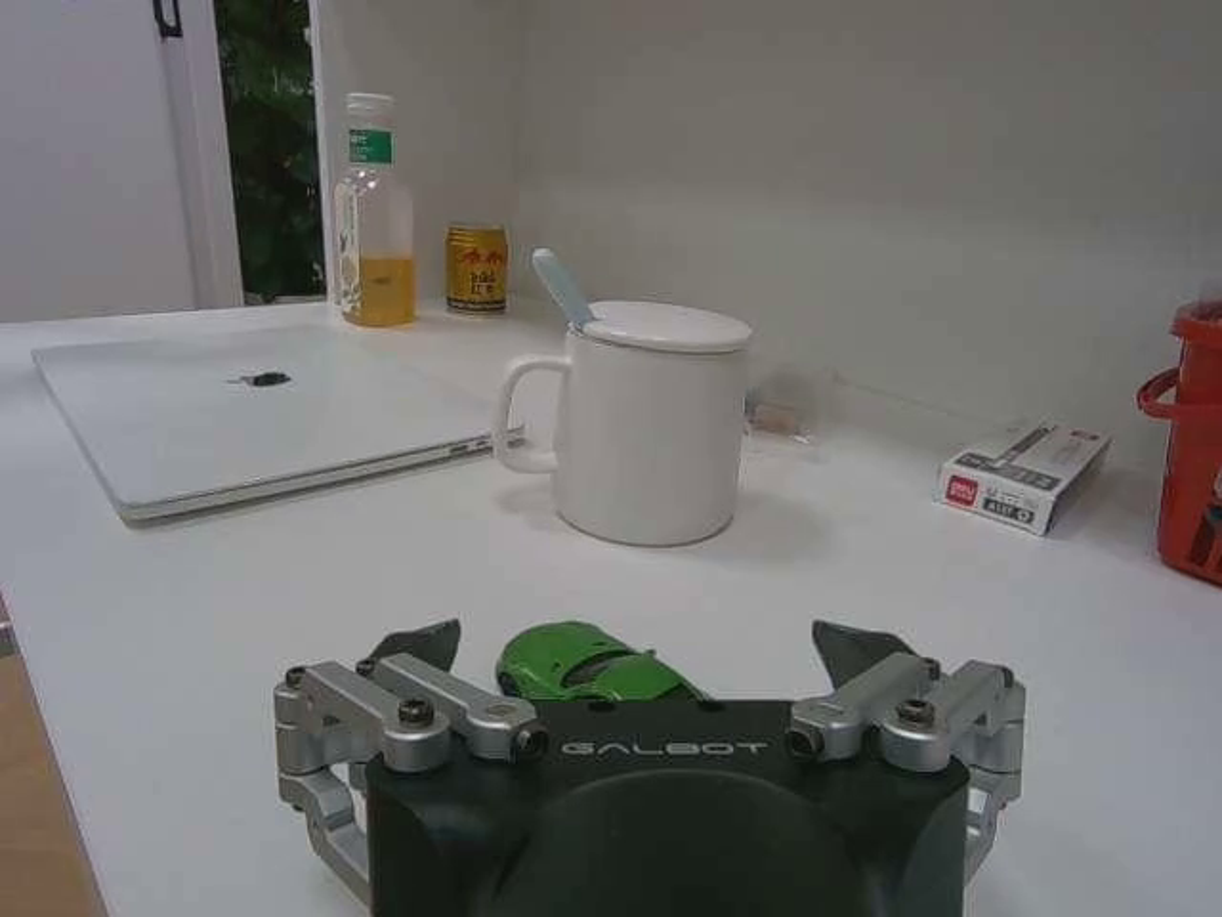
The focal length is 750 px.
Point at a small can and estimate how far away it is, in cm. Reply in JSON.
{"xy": [478, 249], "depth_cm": 75.7}
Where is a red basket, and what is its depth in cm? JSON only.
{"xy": [1190, 520], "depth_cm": 34.1}
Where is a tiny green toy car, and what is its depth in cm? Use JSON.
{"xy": [566, 660], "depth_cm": 22.9}
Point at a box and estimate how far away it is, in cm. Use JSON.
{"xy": [1016, 478], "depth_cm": 39.1}
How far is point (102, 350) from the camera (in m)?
0.53
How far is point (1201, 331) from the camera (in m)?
0.32
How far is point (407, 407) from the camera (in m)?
0.46
